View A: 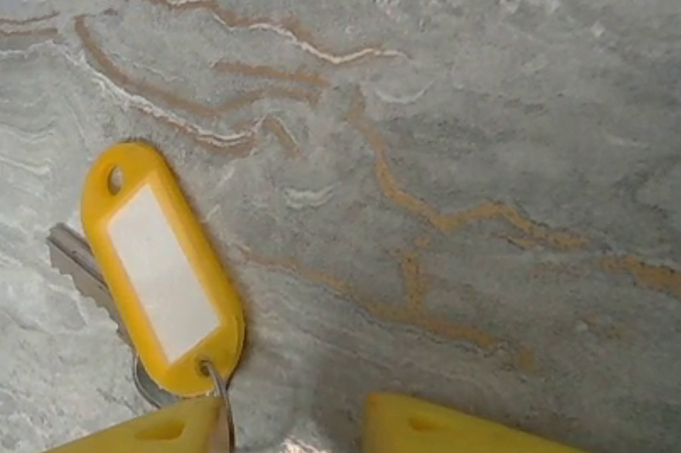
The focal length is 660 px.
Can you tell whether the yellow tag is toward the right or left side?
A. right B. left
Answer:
B
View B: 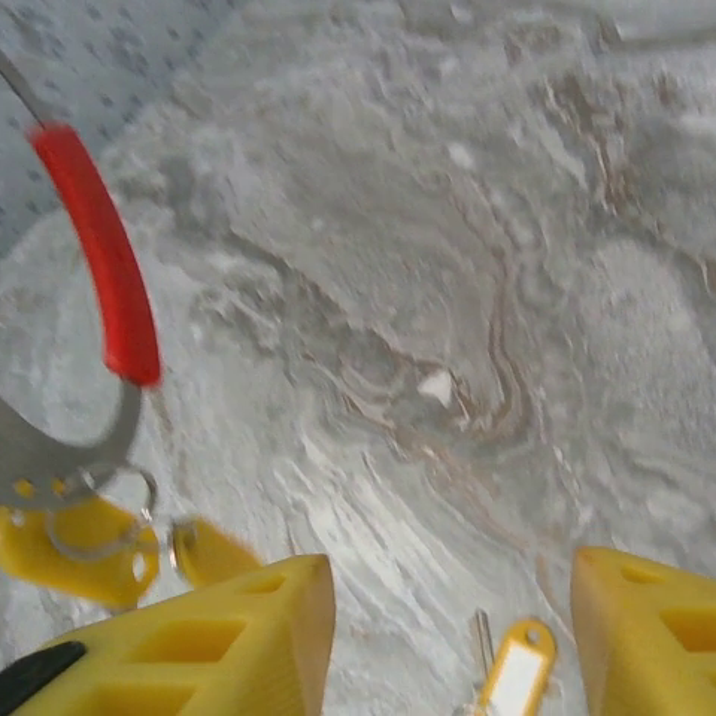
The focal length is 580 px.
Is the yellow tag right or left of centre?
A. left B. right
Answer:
B
